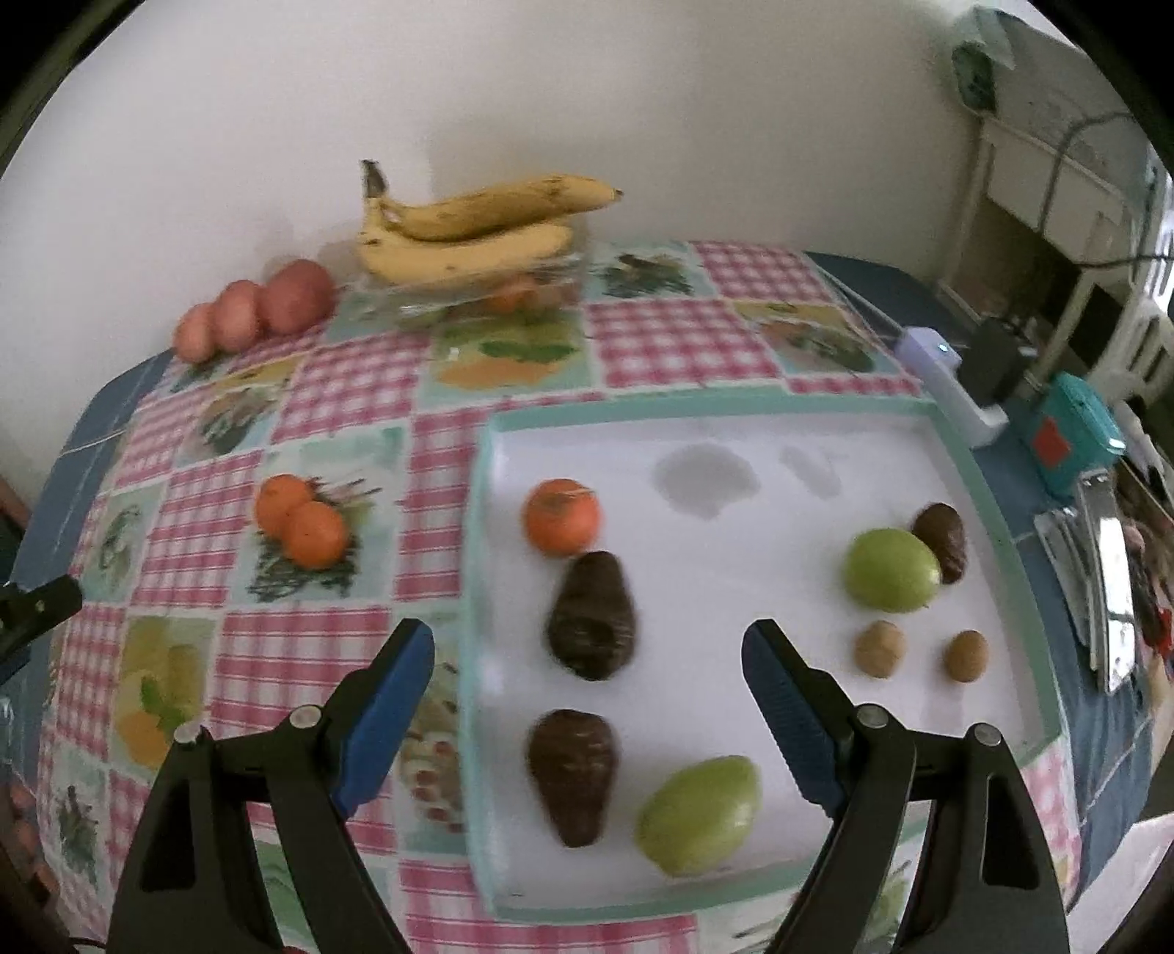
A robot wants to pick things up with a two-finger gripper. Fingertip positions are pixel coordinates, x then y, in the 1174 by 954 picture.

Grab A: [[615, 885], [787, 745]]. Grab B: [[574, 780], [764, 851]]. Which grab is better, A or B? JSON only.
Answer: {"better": "A", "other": "blocked"}

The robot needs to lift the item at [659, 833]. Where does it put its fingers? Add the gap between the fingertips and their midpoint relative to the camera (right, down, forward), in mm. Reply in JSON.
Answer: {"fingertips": [[649, 758], [745, 853]], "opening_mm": 59, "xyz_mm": [43, 117, 140]}

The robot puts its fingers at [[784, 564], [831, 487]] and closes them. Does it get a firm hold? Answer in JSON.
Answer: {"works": false, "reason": "misses"}

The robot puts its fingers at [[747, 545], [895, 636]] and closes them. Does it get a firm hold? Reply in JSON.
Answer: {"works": false, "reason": "slips"}

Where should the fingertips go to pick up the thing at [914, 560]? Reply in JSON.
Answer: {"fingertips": [[832, 534], [930, 613]]}

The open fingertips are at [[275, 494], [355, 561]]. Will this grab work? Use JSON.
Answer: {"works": true}

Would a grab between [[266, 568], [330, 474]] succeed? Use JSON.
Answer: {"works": true}

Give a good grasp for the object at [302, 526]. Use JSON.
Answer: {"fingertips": [[281, 566], [334, 495]]}

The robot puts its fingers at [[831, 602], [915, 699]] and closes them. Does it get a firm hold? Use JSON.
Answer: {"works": true}

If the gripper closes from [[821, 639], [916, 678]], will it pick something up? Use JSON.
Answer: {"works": true}

